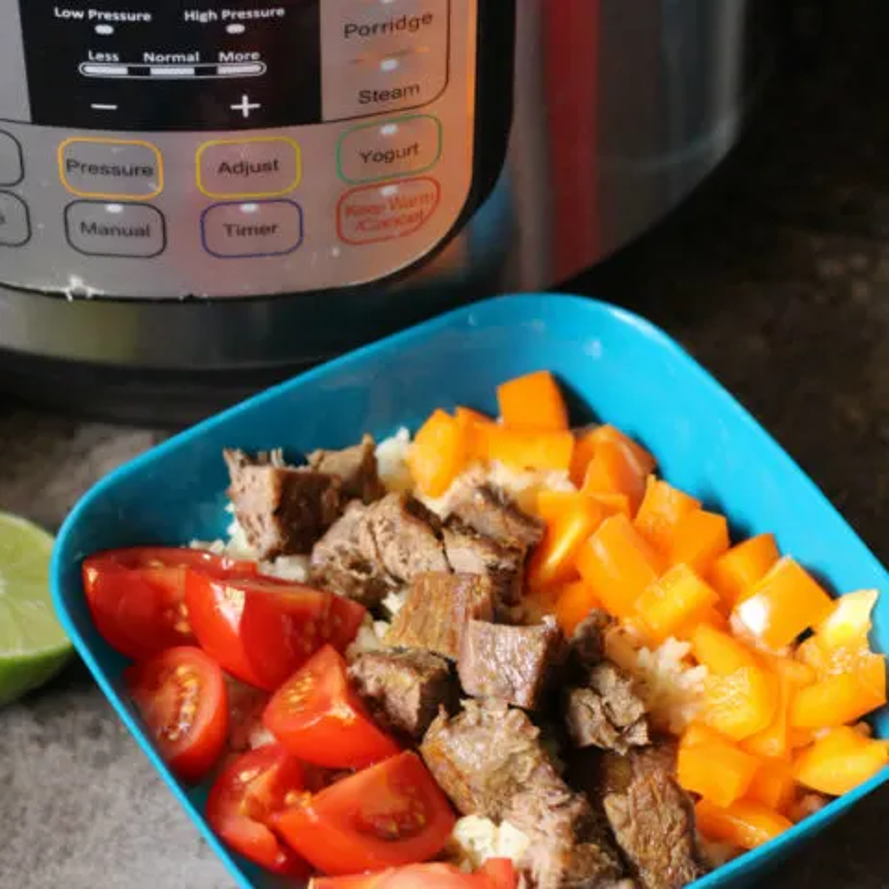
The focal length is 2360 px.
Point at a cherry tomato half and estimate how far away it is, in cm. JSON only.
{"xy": [371, 819], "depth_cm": 45.8}
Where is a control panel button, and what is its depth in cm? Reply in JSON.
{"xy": [112, 169], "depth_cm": 48.6}
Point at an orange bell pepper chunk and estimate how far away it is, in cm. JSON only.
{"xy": [784, 604], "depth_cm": 49.0}
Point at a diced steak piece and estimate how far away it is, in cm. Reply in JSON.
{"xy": [378, 549], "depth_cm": 49.9}
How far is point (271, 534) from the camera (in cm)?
50.6
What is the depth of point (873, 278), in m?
0.608
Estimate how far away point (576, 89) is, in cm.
50.7
